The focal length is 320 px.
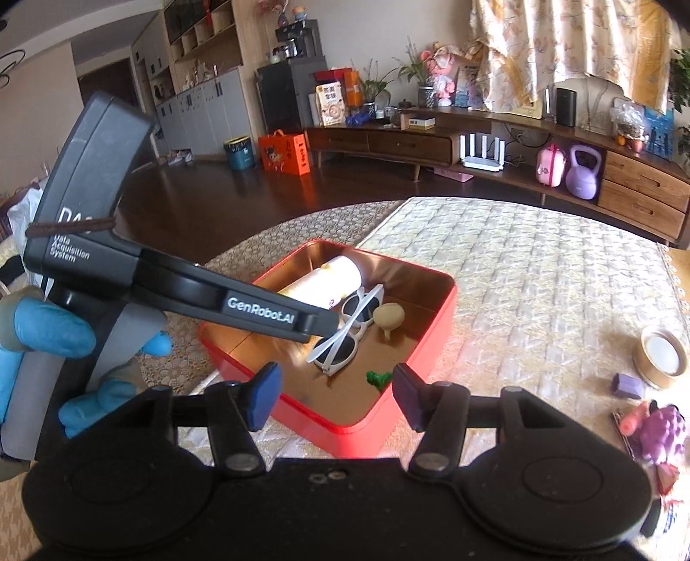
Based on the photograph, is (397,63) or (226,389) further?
(397,63)

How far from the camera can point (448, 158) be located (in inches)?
63.07

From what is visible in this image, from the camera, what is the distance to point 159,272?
10.5 centimetres

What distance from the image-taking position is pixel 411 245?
45.1 cm

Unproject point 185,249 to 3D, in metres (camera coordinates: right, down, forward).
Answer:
(-0.891, -0.264, 1.705)

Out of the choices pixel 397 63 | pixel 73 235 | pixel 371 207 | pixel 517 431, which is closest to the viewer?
pixel 517 431

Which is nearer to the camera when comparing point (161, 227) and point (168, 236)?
point (168, 236)

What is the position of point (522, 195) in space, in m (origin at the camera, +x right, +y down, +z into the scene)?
(1.040, -0.566, 1.547)

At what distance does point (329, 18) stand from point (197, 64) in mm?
2126

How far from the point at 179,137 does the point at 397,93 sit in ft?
10.510

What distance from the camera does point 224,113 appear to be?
267.7cm

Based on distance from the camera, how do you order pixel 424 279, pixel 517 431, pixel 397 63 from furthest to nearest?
pixel 397 63, pixel 424 279, pixel 517 431

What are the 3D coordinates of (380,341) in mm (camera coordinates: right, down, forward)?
(42, 47, 320)

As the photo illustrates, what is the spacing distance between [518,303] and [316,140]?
7.150 ft

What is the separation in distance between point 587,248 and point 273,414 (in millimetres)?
498

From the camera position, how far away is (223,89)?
2474mm

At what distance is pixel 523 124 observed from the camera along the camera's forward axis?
124.3 cm

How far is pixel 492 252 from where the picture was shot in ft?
1.360

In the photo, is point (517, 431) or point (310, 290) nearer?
point (517, 431)

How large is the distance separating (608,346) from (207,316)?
14.77 inches

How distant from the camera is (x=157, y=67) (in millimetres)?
3050

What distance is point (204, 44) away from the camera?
2383mm

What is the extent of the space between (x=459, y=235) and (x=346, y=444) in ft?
1.204
